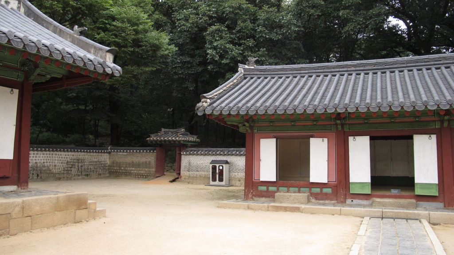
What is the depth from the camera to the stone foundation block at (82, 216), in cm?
718.8
